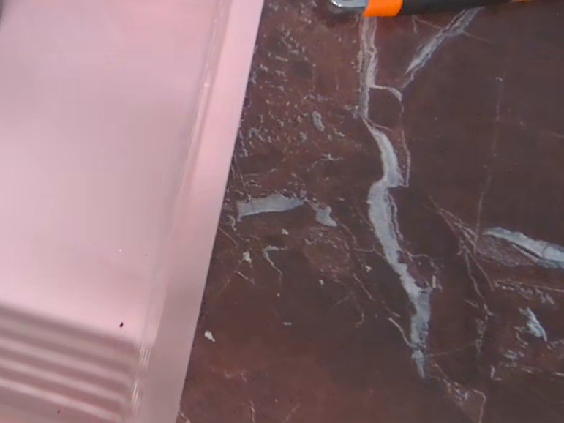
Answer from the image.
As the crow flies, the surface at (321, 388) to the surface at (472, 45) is 187 mm.
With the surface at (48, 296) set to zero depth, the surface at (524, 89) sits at 87 mm.
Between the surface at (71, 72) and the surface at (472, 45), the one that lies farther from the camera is the surface at (472, 45).
